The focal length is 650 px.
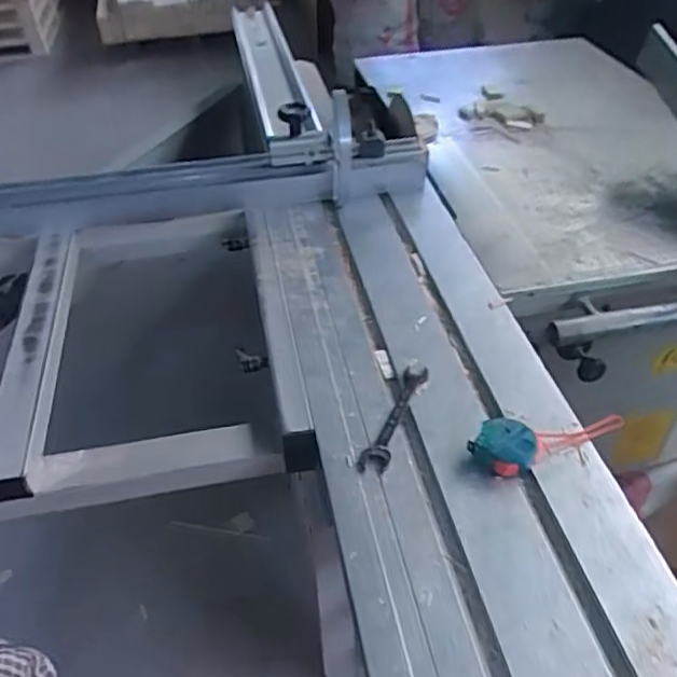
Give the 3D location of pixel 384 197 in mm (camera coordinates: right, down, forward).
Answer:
(85, -261, 1200)

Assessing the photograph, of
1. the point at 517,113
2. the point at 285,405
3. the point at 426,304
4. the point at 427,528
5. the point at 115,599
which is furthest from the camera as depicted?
the point at 517,113

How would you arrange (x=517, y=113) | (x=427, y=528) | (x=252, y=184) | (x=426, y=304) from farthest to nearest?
(x=517, y=113)
(x=252, y=184)
(x=426, y=304)
(x=427, y=528)

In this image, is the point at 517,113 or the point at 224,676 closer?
the point at 224,676

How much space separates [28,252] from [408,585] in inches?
33.59

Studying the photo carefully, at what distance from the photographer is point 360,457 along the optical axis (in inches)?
29.49

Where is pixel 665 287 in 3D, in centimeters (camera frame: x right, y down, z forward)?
(55.4, -8.7, 109.6)

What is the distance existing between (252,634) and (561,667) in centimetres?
83.2

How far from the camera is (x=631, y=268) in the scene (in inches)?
41.35

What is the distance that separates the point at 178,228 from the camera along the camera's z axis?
1.175 meters

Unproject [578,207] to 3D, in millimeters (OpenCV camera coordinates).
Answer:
(447, -244, 1207)

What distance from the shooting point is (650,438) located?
4.929 feet

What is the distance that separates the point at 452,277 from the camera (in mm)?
1013

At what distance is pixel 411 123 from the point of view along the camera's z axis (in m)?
1.466

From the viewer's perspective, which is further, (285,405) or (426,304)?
(426,304)

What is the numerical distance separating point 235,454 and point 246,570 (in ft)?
1.911

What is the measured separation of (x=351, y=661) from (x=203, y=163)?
3.140ft

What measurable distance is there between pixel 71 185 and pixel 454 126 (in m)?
0.851

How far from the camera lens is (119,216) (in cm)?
115.9

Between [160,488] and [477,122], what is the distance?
3.730 ft

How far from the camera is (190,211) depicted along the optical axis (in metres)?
1.159

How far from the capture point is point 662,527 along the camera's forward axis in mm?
1200

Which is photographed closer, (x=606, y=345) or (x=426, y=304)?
(x=426, y=304)
